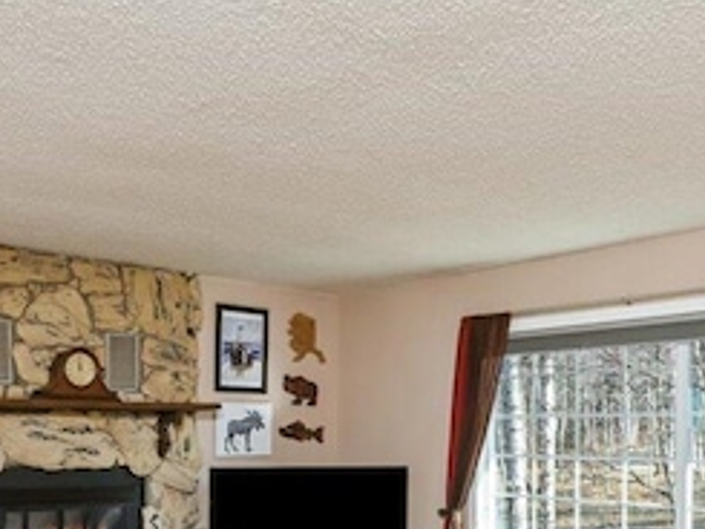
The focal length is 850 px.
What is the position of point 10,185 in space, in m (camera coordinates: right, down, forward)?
(-1.40, -0.31, 3.47)

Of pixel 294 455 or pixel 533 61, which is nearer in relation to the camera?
pixel 533 61

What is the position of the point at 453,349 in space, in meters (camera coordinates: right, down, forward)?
(0.63, 0.56, 5.43)

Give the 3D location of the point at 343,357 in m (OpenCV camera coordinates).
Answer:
(-0.07, 0.70, 6.20)

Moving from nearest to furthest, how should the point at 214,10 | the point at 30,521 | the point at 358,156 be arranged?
the point at 214,10 < the point at 358,156 < the point at 30,521

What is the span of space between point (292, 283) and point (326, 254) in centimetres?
103

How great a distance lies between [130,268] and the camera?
16.9ft

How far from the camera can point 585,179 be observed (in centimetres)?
352

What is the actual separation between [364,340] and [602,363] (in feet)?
5.79

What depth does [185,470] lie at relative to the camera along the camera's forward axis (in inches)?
203

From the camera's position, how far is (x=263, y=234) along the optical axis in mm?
4367

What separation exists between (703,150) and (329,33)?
5.36ft

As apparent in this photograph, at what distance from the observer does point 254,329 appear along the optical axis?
5747 mm

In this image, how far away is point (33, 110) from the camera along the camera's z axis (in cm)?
269

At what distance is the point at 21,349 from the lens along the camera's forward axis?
15.1 feet

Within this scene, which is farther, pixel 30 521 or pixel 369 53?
pixel 30 521

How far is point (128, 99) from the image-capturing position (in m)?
2.62

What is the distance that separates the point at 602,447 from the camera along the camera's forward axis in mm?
4810

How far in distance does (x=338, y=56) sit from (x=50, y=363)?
3068 millimetres

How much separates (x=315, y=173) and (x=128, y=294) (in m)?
2.17

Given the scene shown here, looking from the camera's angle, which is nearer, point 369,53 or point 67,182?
point 369,53

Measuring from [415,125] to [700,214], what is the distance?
1.85m

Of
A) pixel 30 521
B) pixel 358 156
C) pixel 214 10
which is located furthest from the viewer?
pixel 30 521
